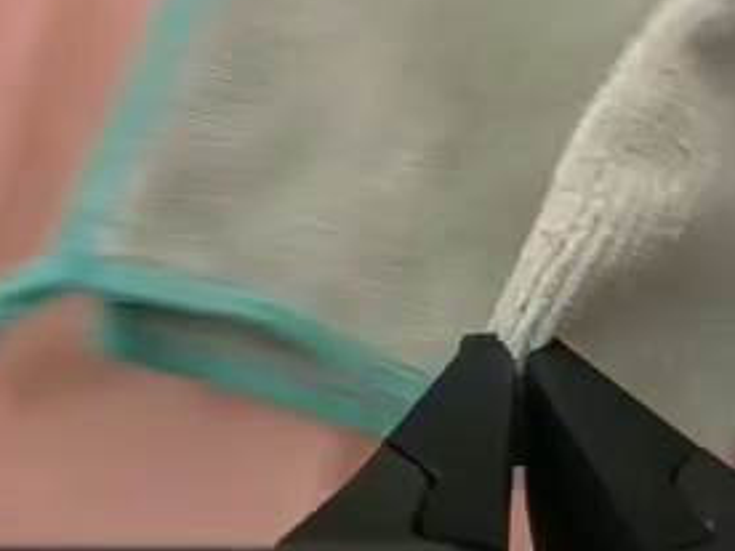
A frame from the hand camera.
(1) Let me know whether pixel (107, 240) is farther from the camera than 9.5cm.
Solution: yes
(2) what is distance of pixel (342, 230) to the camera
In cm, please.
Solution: approx. 15.3cm
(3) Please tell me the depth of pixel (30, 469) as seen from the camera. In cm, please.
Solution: approx. 15.0cm
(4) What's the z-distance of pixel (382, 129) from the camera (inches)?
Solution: approx. 6.0in
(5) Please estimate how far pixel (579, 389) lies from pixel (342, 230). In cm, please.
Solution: approx. 7.5cm
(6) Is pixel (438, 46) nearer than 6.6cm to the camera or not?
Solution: no
